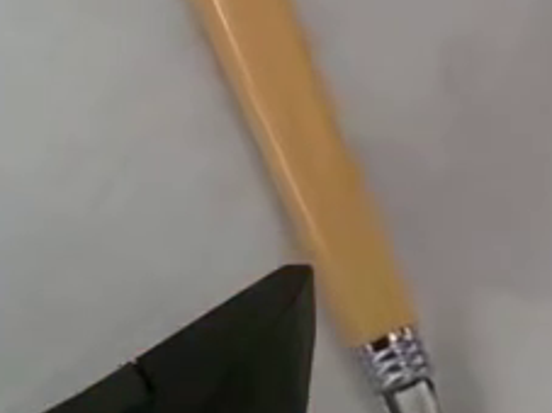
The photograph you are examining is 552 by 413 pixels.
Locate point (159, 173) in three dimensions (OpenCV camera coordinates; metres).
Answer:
(-0.023, -0.007, 0.162)

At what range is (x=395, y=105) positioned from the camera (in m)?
0.168

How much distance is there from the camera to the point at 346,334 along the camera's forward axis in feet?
0.469

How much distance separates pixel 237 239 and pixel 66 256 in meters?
0.032

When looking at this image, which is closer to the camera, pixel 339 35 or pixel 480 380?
pixel 480 380

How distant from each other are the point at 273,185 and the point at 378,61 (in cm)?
3.7

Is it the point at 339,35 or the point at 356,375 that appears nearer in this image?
the point at 356,375

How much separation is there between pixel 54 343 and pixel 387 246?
63 mm

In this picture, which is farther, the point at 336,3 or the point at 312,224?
the point at 336,3

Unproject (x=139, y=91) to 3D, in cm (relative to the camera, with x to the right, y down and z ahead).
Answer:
(-2.7, -2.4, 16.8)

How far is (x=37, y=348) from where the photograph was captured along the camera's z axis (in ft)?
0.497

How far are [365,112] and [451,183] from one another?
0.078 feet

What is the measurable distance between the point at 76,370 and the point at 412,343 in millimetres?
61

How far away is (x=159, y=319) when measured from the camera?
0.503ft

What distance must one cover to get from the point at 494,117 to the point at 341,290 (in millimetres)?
56

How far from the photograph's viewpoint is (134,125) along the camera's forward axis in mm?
165

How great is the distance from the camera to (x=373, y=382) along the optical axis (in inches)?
5.56

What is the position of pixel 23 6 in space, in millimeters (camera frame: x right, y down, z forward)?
(-53, -43, 174)

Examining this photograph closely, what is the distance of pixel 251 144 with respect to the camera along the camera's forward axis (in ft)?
0.540

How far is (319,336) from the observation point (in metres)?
0.152

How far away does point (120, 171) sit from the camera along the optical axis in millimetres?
162
